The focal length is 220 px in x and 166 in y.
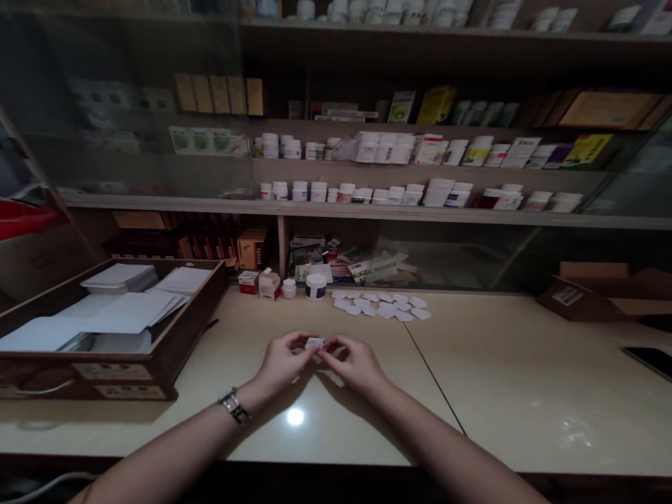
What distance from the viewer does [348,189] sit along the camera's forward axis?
0.510m

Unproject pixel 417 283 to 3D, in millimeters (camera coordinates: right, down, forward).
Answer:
(239, 125, 702)

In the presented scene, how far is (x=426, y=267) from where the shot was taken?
808 mm

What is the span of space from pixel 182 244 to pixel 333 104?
2.130 ft

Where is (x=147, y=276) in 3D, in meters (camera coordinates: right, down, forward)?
(-0.469, 0.083, 0.495)

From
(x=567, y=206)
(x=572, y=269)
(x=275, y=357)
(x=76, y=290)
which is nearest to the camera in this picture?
(x=275, y=357)

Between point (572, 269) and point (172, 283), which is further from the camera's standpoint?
point (572, 269)

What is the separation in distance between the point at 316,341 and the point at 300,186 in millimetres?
420

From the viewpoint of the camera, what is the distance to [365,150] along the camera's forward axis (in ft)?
1.577

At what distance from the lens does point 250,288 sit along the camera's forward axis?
0.565 metres

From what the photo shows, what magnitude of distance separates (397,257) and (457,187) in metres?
0.312

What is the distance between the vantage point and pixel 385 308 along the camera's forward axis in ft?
1.940

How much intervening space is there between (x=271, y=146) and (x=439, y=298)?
2.198 ft

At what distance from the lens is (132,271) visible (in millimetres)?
478

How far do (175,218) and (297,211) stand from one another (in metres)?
0.437

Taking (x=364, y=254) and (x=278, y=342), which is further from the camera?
(x=364, y=254)

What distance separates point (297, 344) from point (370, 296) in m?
0.295

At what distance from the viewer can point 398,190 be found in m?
0.532

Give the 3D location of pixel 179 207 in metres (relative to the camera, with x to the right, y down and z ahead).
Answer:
(-0.346, -0.132, 0.448)

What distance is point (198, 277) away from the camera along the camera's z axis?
1.734 ft

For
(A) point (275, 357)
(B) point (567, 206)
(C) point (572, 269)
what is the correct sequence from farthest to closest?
1. (C) point (572, 269)
2. (B) point (567, 206)
3. (A) point (275, 357)

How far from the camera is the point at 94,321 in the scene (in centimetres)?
34.6

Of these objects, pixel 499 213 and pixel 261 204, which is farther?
pixel 499 213
